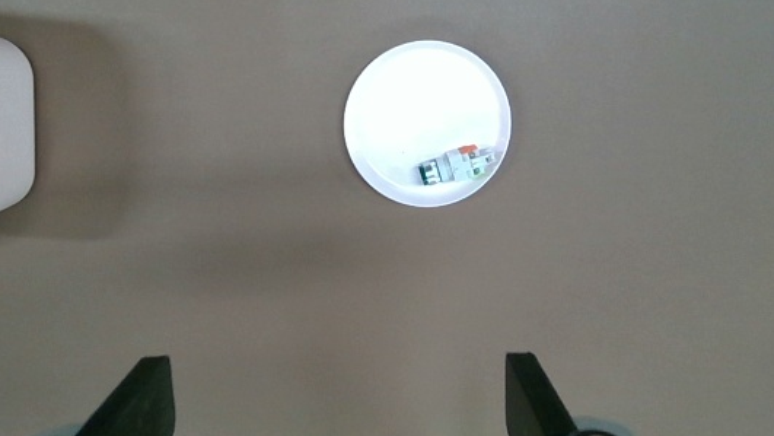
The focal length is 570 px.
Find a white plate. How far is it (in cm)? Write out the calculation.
Pixel: (426, 99)
Edges: (344, 123), (510, 123)
Span in the image = 510 − 344 = 166 px
Real span ≈ 18.5 cm
Distance = focal length × real span / span in the image = 570 × 18.5 / 166 = 63.5 cm
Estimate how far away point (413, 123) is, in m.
0.638
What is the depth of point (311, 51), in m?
0.633
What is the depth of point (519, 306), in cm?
67.4
